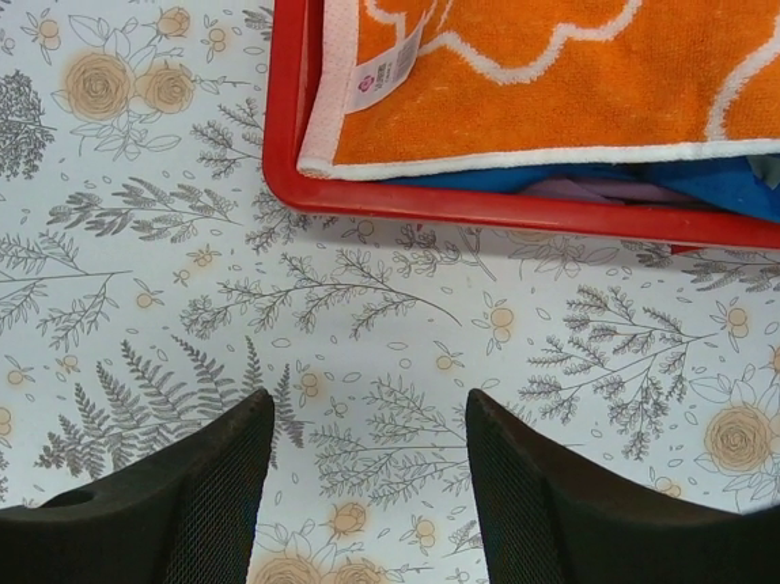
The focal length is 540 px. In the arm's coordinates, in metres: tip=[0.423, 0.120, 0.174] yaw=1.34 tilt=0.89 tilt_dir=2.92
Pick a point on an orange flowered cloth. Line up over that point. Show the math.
Orange flowered cloth: pixel (555, 80)
Going straight down, the gripper lands at: (373, 370)
Offset right in the image ≈ 0.076 m
Offset up in the image ≈ 0.125 m
Image right, in the arm's axes = (cos(yaw), sin(yaw)) = (cos(1.34), sin(1.34)) = (0.229, 0.973)
Image up, in the arm's axes = (-sin(yaw), cos(yaw)) = (-0.973, 0.229)
Move = offset right × image right + offset up × image up = 0.076 × (0.229, 0.973) + 0.125 × (-0.973, 0.229) = (-0.104, 0.103) m
Target = tip + move = (0.423, 0.120) + (-0.104, 0.103) = (0.319, 0.223) m
Length of the move = √((-0.104)² + 0.103²) = 0.146 m
Lined up to begin with (within 0.02 m)? 0.146 ≥ 0.02, so no
